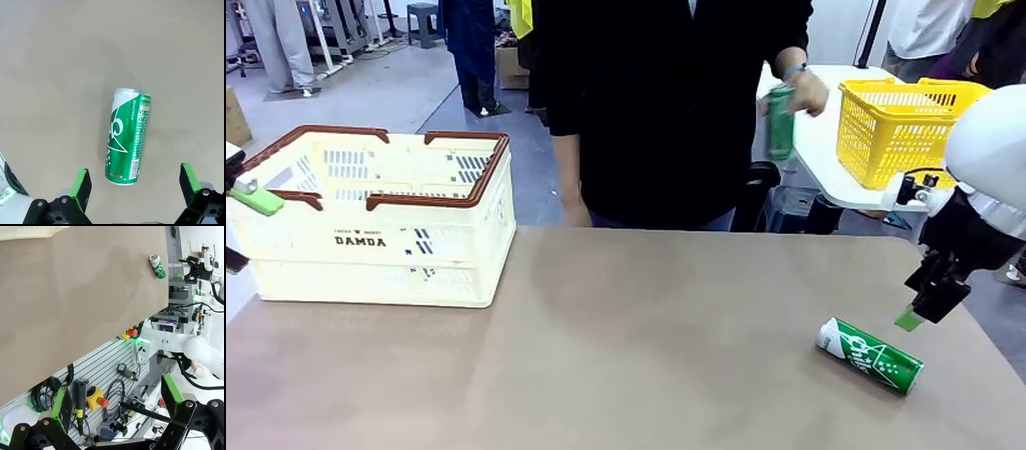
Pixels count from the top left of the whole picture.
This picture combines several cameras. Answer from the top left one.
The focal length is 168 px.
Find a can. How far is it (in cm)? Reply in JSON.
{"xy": [128, 136], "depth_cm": 22.2}
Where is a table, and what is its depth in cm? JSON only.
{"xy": [43, 70], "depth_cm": 27.5}
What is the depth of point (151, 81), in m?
0.264
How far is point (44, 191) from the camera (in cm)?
28.6
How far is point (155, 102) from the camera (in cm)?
26.4
